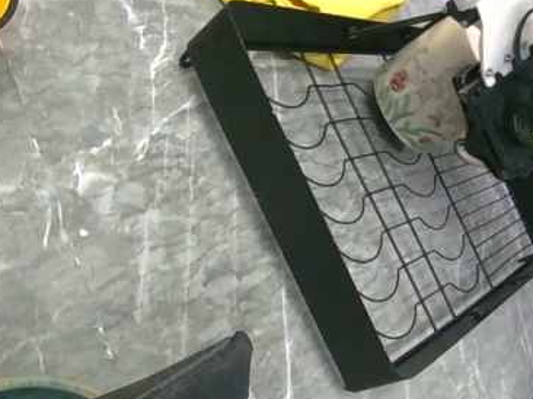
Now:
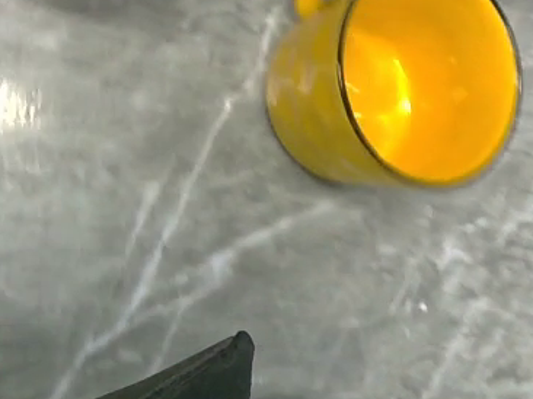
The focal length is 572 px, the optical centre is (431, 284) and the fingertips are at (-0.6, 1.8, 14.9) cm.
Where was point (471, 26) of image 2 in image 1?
out of view
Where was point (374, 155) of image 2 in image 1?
out of view
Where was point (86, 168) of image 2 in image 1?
out of view
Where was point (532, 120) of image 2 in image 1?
[111, 44]
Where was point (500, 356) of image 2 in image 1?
[204, 258]
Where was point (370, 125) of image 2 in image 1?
out of view
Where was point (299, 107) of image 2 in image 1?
out of view
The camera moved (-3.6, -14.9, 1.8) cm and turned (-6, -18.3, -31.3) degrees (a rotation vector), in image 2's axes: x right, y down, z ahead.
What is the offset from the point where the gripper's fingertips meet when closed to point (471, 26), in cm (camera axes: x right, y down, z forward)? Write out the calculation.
Same point in image 1: out of view, so can't triangulate
Estimated depth ≈ 24.4 cm
Right of the camera = (x − centre x) × depth / focal length = (471 − 431) × 24.4 / 572 = 1.7 cm
Down from the camera = (y − centre y) × depth / focal length = (26 − 284) × 24.4 / 572 = -11.0 cm
Offset = (right, down, depth) − fingertips = (1.7, -11.0, 24.4) − (-0.6, 1.8, 14.9) = (2.3, -12.8, 9.5) cm
Between the fingers? no
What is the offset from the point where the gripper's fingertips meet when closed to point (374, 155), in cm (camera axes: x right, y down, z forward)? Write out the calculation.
Same point in image 1: out of view, so can't triangulate
Estimated depth ≈ 20.8 cm
Right of the camera = (x − centre x) × depth / focal length = (374 − 431) × 20.8 / 572 = -2.1 cm
Down from the camera = (y − centre y) × depth / focal length = (155 − 284) × 20.8 / 572 = -4.7 cm
Offset = (right, down, depth) − fingertips = (-2.1, -4.7, 20.8) − (-0.6, 1.8, 14.9) = (-1.5, -6.5, 5.9) cm
Between the fingers? no
